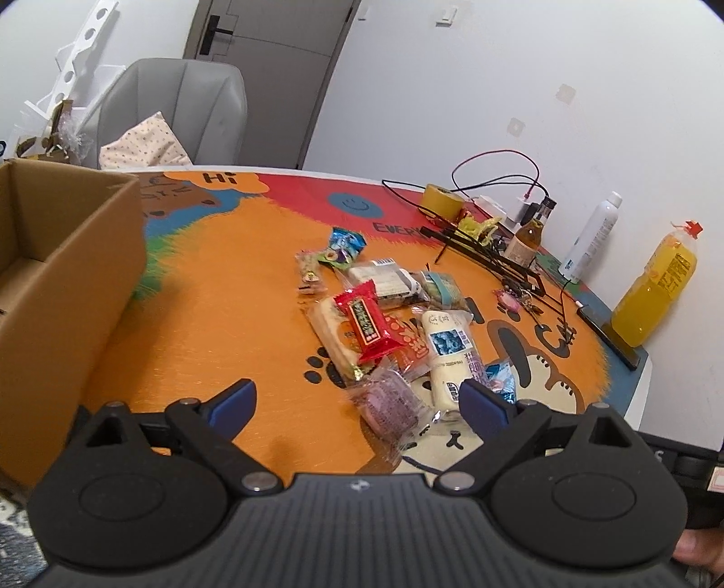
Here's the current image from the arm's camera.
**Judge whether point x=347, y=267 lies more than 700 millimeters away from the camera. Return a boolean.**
false

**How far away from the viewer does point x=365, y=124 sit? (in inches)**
58.8 inches

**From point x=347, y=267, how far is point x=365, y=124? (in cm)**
142.2 centimeters

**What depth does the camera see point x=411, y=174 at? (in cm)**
126.8 centimeters

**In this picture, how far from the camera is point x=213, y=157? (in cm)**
89.4 centimeters

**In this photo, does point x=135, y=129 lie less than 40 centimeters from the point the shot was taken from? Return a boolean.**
false

